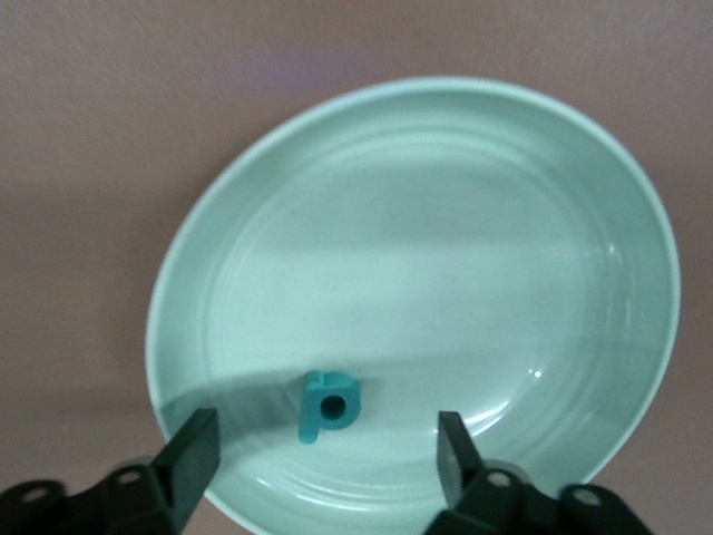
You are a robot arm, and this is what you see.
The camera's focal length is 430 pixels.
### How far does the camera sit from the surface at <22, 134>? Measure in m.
0.140m

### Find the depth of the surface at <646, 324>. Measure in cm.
17.3cm

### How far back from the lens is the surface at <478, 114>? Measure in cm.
14.1cm

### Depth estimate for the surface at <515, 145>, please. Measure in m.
0.149m

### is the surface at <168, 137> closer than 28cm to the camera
yes

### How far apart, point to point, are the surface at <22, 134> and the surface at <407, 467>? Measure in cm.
20.0cm

